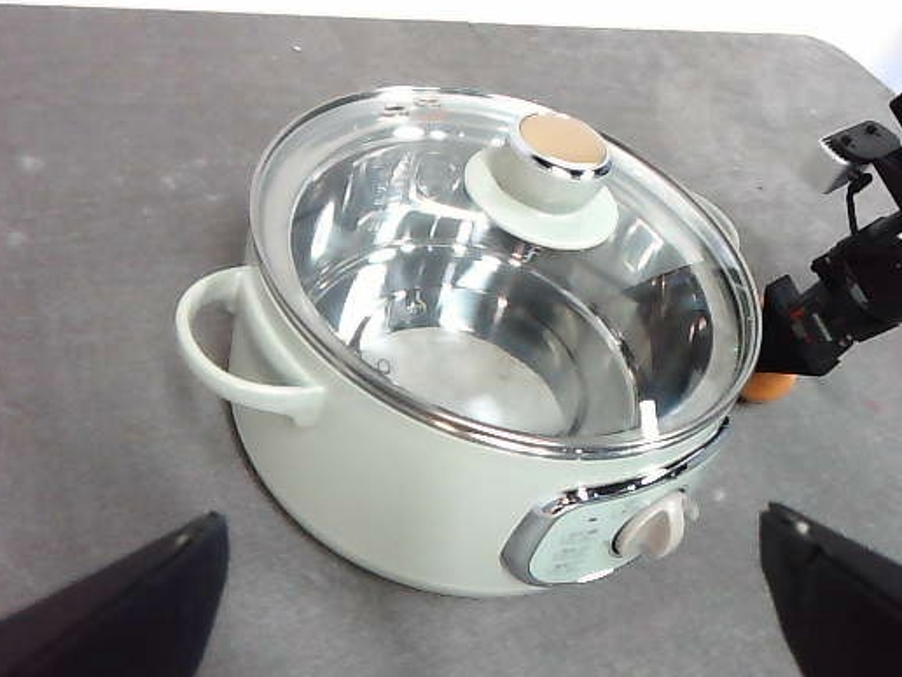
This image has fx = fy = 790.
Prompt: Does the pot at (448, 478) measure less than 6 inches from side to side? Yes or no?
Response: No.

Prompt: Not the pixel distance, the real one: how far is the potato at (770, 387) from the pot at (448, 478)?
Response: Around 12.2 inches.

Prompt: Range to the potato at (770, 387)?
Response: I'd estimate 21.0 inches.

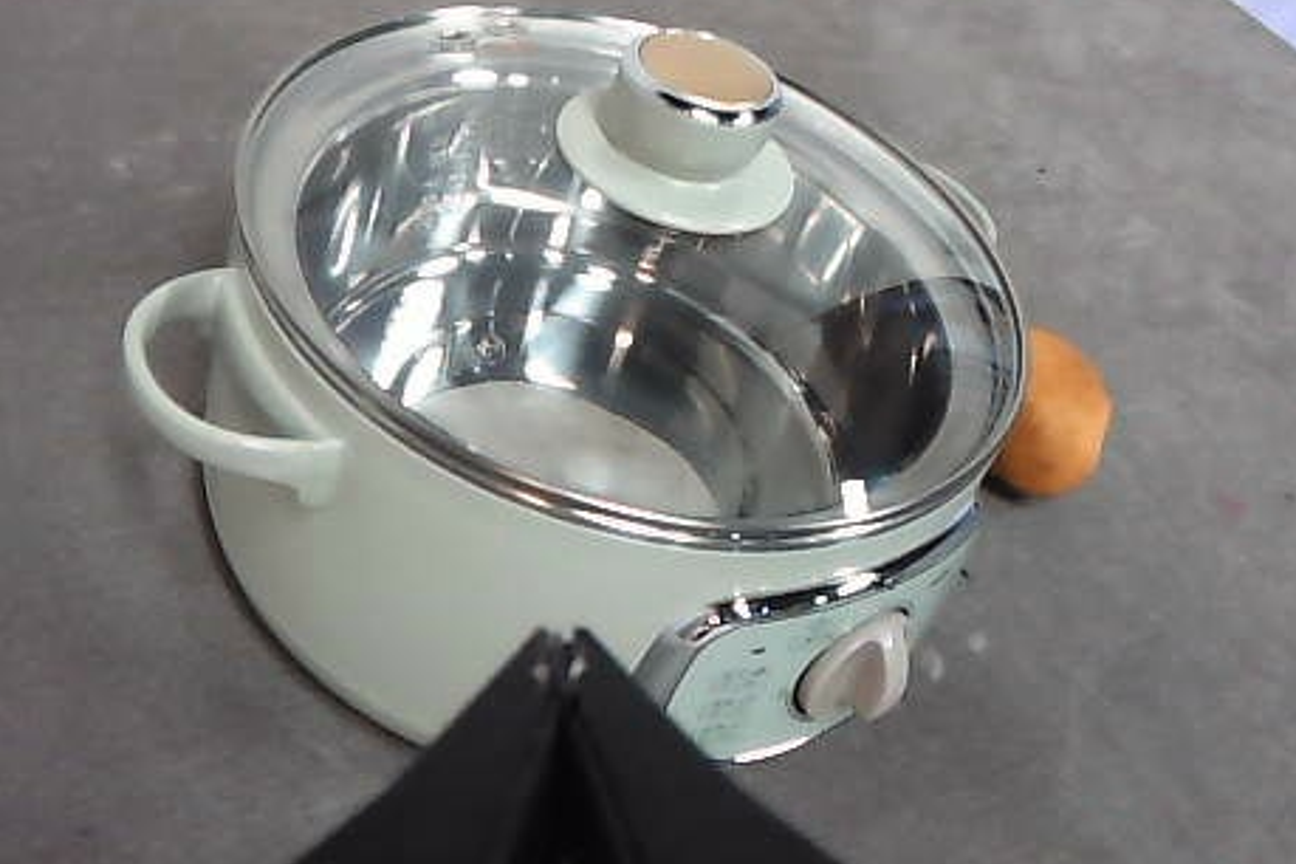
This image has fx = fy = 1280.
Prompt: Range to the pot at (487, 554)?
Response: I'd estimate 12.3 inches.

